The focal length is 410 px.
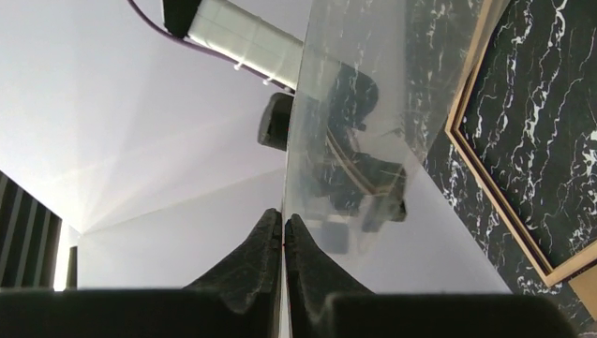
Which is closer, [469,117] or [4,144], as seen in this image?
[469,117]

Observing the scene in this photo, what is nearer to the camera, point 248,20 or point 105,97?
point 248,20

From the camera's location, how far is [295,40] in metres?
0.485

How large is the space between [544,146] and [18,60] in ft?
2.947

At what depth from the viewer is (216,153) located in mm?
1054

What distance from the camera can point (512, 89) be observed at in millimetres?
594

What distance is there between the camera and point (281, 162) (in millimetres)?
1159

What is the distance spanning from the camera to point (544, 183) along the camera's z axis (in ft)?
1.961

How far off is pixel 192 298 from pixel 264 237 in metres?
0.080

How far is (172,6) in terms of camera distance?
417 mm

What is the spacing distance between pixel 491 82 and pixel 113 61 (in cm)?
69.2

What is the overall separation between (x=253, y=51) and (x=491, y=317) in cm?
46.9

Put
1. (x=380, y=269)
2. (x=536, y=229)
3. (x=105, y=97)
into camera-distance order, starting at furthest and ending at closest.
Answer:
(x=380, y=269) → (x=105, y=97) → (x=536, y=229)

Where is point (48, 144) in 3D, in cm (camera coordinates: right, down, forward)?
(-55.6, -5.4, 88.2)

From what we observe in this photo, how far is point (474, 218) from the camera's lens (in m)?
0.871

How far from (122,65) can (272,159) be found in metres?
0.471

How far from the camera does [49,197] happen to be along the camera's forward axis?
38.98 inches

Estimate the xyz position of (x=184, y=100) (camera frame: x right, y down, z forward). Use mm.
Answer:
(-258, -154, 911)

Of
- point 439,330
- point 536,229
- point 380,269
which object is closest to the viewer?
point 439,330

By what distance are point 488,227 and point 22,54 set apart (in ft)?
3.145

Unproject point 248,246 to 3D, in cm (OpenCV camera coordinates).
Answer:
(-1.3, 2.1, 10.7)

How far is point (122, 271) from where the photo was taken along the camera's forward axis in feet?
3.381

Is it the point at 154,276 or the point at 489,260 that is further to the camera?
the point at 154,276
